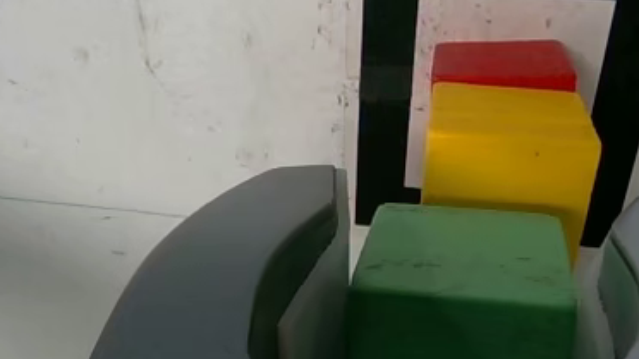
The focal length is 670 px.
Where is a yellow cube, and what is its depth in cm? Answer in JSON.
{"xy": [504, 146], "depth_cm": 14.4}
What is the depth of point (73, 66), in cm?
24.5
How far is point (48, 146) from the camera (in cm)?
26.5
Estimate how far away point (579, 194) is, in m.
0.144
